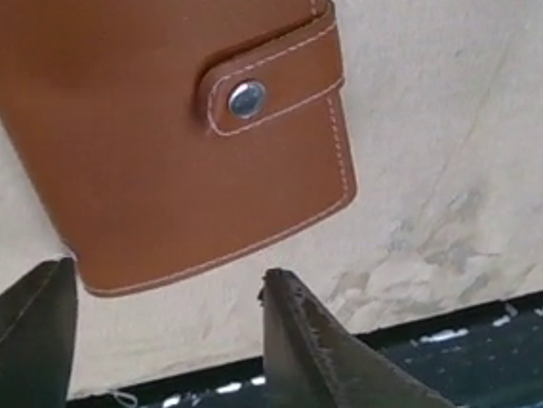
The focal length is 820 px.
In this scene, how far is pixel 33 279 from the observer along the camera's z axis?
131 mm

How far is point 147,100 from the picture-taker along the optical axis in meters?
0.183

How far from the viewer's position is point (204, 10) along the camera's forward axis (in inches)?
6.85

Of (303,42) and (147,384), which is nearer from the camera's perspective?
(303,42)

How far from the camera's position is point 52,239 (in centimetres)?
22.3

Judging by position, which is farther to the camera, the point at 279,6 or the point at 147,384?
the point at 147,384

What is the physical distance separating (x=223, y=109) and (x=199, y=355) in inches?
4.48

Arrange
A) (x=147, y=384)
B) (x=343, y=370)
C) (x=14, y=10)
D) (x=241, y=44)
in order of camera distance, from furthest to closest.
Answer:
(x=147, y=384) > (x=241, y=44) > (x=14, y=10) > (x=343, y=370)

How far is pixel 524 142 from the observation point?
0.265m

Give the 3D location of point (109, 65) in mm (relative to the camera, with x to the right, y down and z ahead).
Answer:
(-35, -30, 175)

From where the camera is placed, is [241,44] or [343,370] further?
[241,44]

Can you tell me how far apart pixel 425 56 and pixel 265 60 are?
0.208 feet

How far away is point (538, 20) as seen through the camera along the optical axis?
0.771 ft

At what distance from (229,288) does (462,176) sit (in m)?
0.082

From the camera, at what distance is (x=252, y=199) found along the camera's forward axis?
210mm

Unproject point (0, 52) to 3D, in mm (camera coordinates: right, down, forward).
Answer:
(-58, -32, 168)

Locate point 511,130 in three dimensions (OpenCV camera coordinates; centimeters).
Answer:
(7.4, -2.3, 25.9)

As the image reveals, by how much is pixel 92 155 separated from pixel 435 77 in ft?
0.335

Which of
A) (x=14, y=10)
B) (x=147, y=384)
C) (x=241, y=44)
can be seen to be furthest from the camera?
(x=147, y=384)

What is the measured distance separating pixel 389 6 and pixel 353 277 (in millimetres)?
98

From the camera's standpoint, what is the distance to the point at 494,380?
0.337 meters

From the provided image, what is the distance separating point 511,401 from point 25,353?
0.935 ft

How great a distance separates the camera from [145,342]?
0.262 metres
